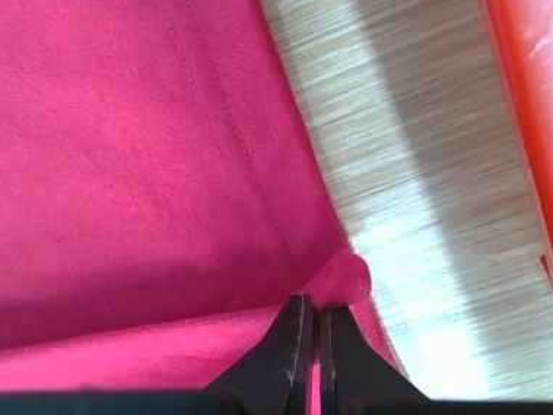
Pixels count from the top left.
### Give me the depth of pixel (158, 164).
Options: 158 mm | 74 mm
158 mm

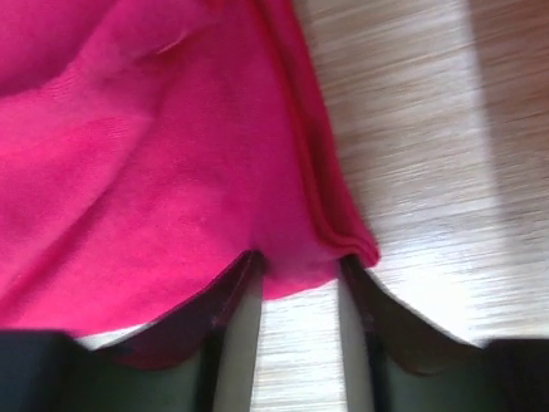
### Give me the depth of pixel (336, 72).
Options: 1082 mm | 519 mm | 249 mm | 120 mm
120 mm

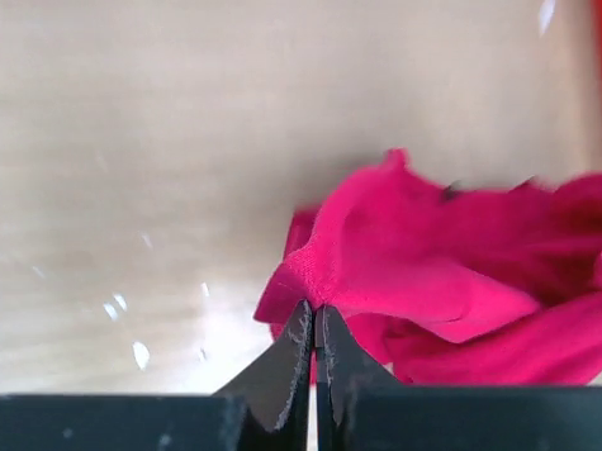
### Give me the depth of pixel (344, 104).
Options: 467 mm | 985 mm
467 mm

